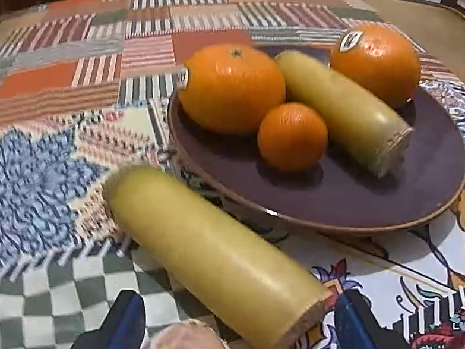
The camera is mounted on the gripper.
Looking at this photo, what's the depth of the dark purple plate near (x=337, y=197)?
[A] 19.1 centimeters [B] 9.4 centimeters
[A] 19.1 centimeters
Looking at this photo, what's the depth of the small orange near (x=291, y=137)?
[A] 18.1 centimeters [B] 25.6 centimeters
[A] 18.1 centimeters
width of the small orange near (x=291, y=137)?
[A] 1.0 centimeters [B] 1.9 centimeters [C] 3.6 centimeters [D] 6.9 centimeters
[C] 3.6 centimeters
